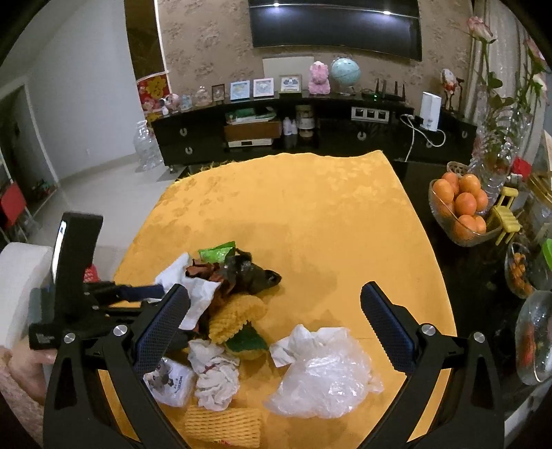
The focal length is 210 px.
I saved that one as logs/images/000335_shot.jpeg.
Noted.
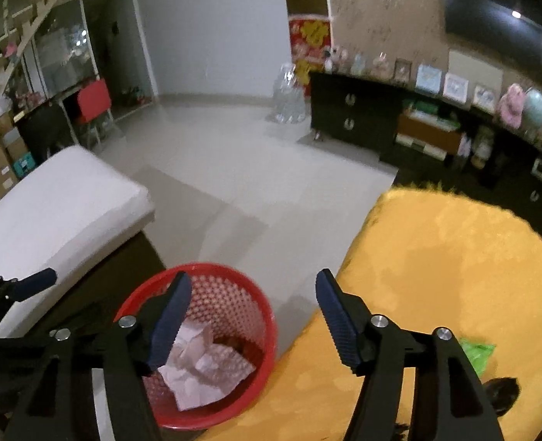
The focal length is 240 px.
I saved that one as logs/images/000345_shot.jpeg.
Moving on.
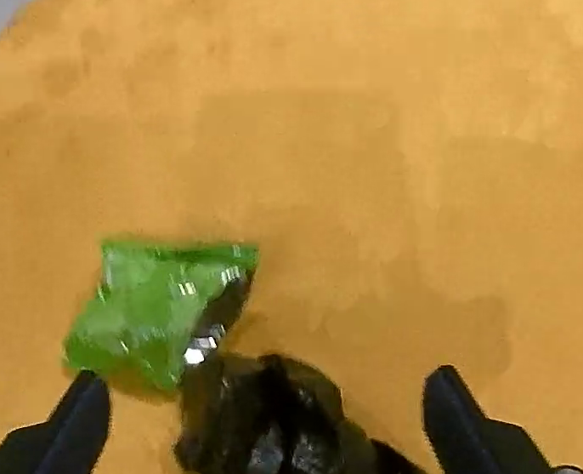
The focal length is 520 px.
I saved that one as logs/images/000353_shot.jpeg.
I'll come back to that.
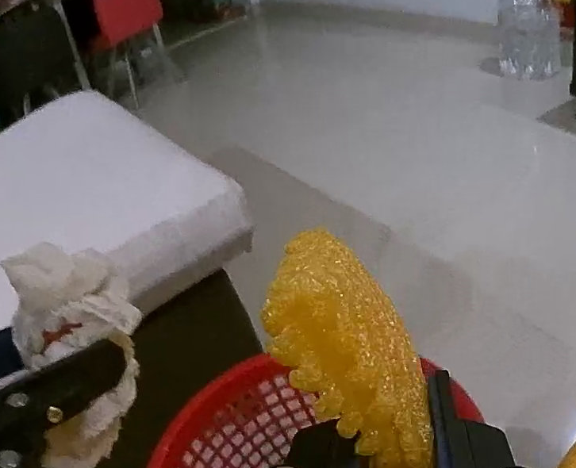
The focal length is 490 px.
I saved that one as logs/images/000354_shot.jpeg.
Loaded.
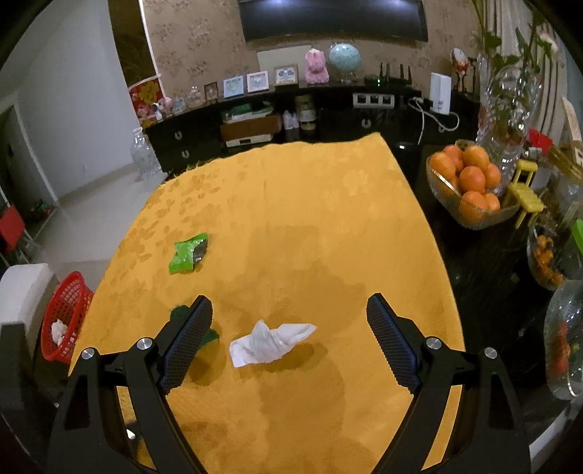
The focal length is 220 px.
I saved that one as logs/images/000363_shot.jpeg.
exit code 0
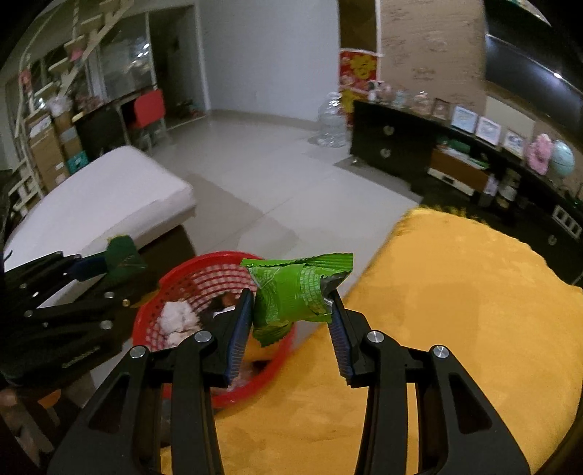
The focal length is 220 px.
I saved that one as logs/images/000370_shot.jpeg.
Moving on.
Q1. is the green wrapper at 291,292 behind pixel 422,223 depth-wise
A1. No.

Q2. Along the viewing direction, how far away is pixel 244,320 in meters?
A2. Its depth is about 0.093 metres.

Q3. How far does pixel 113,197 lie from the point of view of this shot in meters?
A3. Depth: 0.420 metres.

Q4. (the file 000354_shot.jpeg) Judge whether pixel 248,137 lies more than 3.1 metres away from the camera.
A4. No.

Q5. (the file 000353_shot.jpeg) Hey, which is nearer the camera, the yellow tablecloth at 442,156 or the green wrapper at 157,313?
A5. The green wrapper, it seems.

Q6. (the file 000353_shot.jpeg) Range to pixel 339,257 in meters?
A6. 0.199 metres or so.

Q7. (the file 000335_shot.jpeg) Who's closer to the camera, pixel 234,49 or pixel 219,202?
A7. Pixel 219,202 is closer.

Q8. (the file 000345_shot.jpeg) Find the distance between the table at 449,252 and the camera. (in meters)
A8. Somewhere near 0.282 metres.

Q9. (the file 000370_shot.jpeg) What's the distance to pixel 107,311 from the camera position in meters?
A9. 0.093 metres from the camera.

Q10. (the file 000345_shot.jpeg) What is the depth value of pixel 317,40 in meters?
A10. Approximately 1.286 metres.

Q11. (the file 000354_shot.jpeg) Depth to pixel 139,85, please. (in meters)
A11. About 2.630 metres from the camera.

